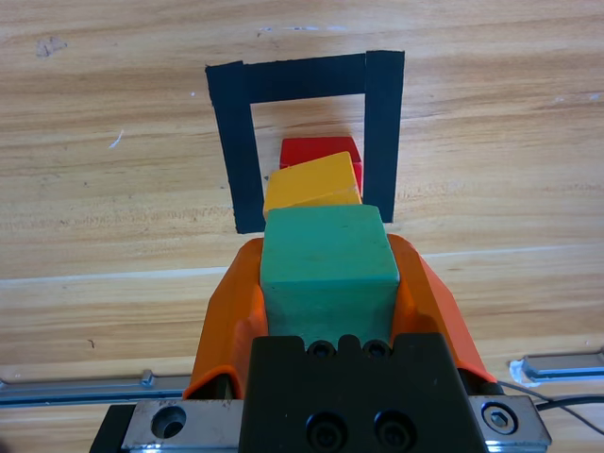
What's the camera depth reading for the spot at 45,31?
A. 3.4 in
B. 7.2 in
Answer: B
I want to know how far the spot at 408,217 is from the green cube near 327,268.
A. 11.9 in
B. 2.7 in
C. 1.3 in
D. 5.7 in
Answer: D
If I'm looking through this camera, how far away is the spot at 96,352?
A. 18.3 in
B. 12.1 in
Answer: B
